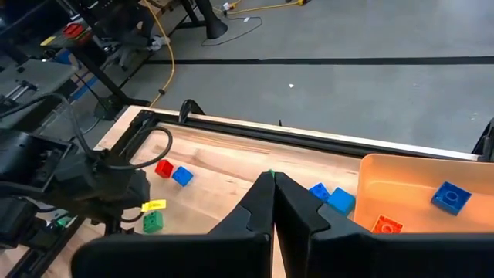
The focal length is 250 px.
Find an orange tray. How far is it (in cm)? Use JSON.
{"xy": [400, 180], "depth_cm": 38.5}
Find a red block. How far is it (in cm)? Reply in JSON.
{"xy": [387, 226], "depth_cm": 34.0}
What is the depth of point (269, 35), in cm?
257.1
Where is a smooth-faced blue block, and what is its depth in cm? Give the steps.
Location: (450, 198)
Endpoints: (444, 209), (456, 187)
Size in pixels = √((456 − 444)² + (209 − 187)²) = 25 px
Physical size ≈ 3.5 cm
Depth = focal length × physical size ÷ size in pixels = 250 × 3.5 ÷ 25 = 35.0 cm
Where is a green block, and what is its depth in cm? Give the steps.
Location: (153, 219)
Endpoints: (143, 222), (163, 222)
Size in pixels = 163 − 143 = 20 px
Physical size ≈ 4.2 cm
Depth = focal length × physical size ÷ size in pixels = 250 × 4.2 ÷ 20 = 52.5 cm
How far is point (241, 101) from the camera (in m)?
2.064
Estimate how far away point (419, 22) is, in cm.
192.9
